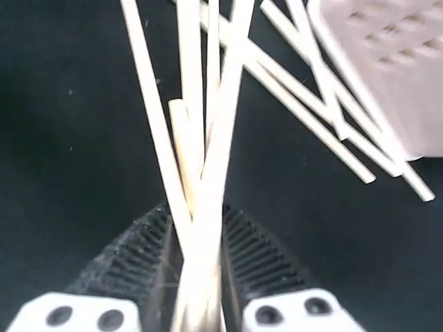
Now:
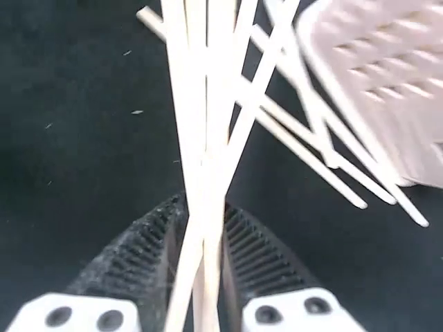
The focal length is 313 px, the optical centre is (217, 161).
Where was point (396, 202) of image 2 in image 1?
[401, 174]
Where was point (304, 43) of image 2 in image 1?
[314, 22]
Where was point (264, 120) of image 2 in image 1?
[278, 93]
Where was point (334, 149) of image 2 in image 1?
[345, 122]
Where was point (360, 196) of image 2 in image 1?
[368, 168]
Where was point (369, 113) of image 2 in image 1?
[378, 84]
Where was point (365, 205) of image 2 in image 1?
[374, 178]
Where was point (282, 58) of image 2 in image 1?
[295, 35]
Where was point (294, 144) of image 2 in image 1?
[306, 117]
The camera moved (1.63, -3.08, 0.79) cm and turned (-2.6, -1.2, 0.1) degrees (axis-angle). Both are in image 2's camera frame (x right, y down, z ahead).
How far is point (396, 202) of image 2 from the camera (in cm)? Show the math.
Match in image 1: (401, 174)
Lens distortion: small
With the camera's turn undone = (401, 174) rotated by (2.6, 1.2, -0.1) degrees = (410, 160)
Parallax in y = 160 - 202 = -42 px
Pixels from centre = 160 - 161 = -1 px
Depth = (focal length * move down - pixels from centre * move ahead) / parallax = (313 * (-3.08) - (-1) * 0.79) / (-42) = (-964.04 - (-0.79)) / (-42) = -963.25 / (-42) = 22.9 cm
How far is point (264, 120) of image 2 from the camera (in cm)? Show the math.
Match in image 1: (278, 93)
Lens distortion: small
With the camera's turn undone = (278, 93) rotated by (2.6, 1.2, -0.1) degrees = (285, 78)
Parallax in y = 78 - 120 = -42 px
Pixels from centre = 78 - 161 = -83 px
Depth = (focal length * move down - pixels from centre * move ahead) / parallax = (313 * (-3.08) - (-83) * 0.79) / (-42) = (-964.04 - (-65.57)) / (-42) = -898.47 / (-42) = 21.4 cm
